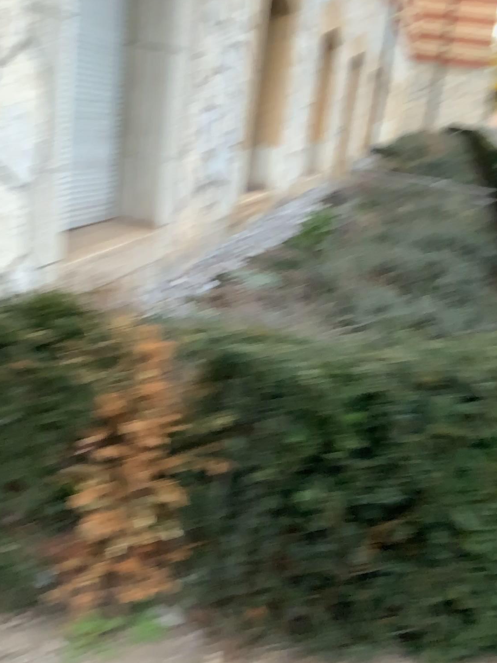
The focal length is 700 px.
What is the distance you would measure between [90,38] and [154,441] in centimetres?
226

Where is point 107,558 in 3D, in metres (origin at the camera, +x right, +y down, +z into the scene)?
(-0.36, 0.58, 1.82)

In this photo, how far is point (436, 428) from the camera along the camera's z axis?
1.58m

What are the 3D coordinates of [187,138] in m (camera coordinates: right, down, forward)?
(-0.40, -1.26, 4.53)

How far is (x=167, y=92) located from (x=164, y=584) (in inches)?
133

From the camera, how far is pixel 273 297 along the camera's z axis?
153 inches

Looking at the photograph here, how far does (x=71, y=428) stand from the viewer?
5.32 feet

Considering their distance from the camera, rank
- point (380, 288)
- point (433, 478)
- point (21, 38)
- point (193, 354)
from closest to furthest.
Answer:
point (433, 478)
point (193, 354)
point (21, 38)
point (380, 288)

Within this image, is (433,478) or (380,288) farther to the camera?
(380,288)

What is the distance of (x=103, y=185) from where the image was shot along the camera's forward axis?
13.6 feet

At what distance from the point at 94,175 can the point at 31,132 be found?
115cm

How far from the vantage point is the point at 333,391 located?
1542 mm

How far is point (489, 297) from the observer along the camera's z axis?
429cm

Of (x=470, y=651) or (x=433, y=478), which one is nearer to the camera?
(x=433, y=478)

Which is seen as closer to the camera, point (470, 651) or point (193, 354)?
point (193, 354)

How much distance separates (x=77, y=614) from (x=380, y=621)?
0.78 m

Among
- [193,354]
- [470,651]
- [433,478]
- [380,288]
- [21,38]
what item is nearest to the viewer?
[433,478]

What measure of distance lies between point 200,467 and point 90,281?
1875mm

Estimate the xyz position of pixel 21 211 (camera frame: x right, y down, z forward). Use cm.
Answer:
(-93, -49, 285)

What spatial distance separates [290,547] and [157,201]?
10.6 feet

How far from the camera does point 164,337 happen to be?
1.72m

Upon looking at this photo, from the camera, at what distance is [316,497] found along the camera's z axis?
1.66 meters

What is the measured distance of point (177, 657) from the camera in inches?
70.1
